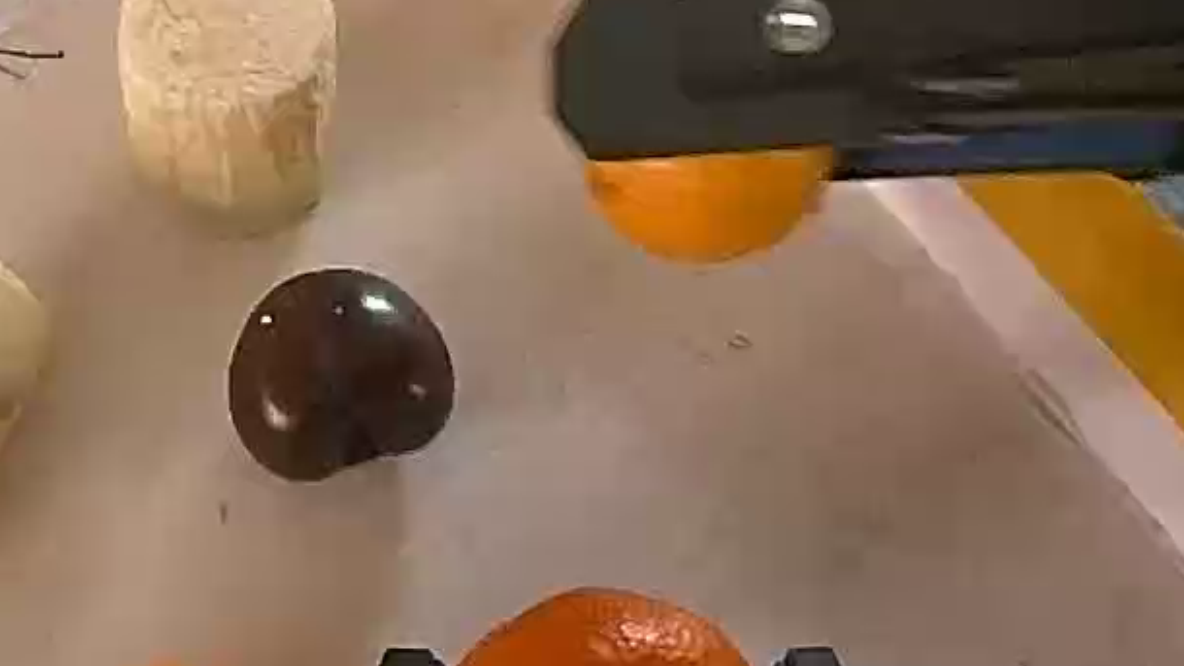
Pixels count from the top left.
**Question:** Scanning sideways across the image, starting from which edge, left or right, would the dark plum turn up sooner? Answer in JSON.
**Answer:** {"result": "left"}

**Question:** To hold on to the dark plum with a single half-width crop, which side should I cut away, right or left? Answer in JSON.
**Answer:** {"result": "right"}

